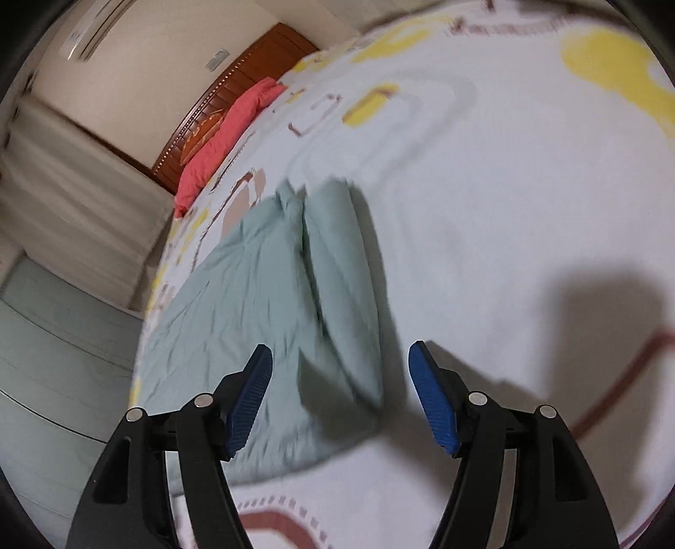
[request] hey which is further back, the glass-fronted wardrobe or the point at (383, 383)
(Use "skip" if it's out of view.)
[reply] skip
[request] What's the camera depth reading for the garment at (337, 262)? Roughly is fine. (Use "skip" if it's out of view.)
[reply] ~16 cm
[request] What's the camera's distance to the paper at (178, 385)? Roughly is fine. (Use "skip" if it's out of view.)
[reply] skip
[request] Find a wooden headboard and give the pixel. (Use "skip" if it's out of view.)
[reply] (249, 76)
